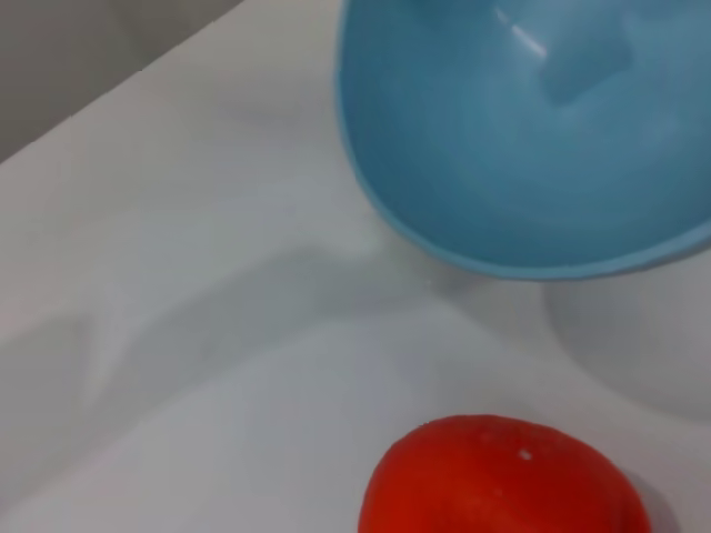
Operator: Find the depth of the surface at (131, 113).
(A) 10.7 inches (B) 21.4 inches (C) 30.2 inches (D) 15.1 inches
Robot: (B)
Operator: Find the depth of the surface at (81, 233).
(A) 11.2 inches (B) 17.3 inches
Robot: (B)
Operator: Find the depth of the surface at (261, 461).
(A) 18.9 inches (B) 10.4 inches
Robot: (B)
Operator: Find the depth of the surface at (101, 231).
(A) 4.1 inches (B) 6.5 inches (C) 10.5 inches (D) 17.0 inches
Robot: (D)
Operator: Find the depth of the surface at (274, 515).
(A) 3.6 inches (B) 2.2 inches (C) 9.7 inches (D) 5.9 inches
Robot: (C)
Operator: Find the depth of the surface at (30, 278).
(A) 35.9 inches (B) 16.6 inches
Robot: (B)
